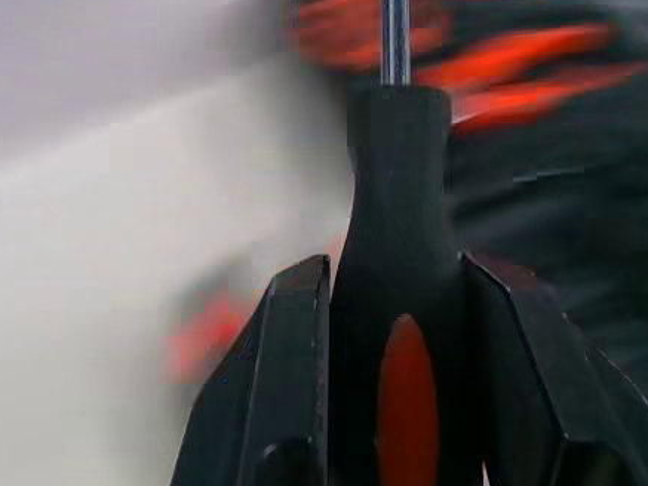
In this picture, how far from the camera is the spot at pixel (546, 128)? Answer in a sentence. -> The z-distance from the camera to the spot at pixel (546, 128) is 9.8 inches.
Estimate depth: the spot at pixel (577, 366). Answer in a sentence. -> In this image, the depth of the spot at pixel (577, 366) is roughly 2.5 inches.
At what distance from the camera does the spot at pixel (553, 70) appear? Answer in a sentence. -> The depth at the spot at pixel (553, 70) is 10.5 inches.
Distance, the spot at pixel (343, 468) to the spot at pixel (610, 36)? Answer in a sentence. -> The 3D distance between the spot at pixel (343, 468) and the spot at pixel (610, 36) comes to 11.4 inches.
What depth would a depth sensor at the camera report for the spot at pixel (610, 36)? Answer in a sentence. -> In this image, the depth of the spot at pixel (610, 36) is roughly 11.3 inches.
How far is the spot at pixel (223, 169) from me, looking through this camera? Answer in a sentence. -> Seen from the camera, the spot at pixel (223, 169) lies at a depth of 9.3 inches.
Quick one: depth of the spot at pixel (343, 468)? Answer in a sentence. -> The distance between the lens and the spot at pixel (343, 468) is 2.9 inches.
